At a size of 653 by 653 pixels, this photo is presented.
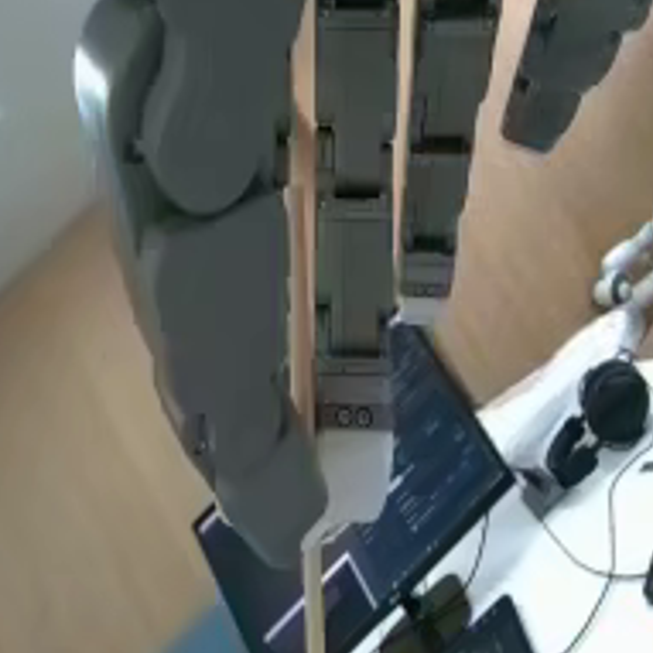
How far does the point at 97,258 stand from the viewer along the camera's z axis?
2.729 metres

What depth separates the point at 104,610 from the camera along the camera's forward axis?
254.9 centimetres

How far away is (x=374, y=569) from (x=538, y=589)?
280 millimetres

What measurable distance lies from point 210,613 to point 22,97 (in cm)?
195.4

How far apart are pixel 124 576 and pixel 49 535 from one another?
1.505ft

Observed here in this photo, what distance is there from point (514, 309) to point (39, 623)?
2840 mm

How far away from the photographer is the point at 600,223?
2.635 meters

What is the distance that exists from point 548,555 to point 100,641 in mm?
2546

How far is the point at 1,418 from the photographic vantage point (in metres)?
2.668

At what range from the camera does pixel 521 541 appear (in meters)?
0.876

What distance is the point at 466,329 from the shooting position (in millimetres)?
2448

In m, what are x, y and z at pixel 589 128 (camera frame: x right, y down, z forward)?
(1.548, -0.879, 2.693)

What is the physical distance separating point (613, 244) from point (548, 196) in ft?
1.505

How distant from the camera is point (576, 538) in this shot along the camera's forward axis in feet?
2.495

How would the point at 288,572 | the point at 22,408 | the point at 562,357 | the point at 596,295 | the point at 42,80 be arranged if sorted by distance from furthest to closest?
the point at 22,408 > the point at 596,295 > the point at 42,80 > the point at 562,357 > the point at 288,572

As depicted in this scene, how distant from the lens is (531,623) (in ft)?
2.301

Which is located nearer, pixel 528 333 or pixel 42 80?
pixel 42 80

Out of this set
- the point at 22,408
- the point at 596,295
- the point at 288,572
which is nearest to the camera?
the point at 288,572

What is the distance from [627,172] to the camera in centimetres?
267.6

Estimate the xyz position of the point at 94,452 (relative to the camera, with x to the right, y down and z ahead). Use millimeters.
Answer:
(-1296, 531, 2629)

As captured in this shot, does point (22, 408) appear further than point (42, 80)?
Yes

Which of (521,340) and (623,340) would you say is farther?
(521,340)

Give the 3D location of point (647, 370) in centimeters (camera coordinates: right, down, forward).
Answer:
(66.9, 7.0, 96.6)
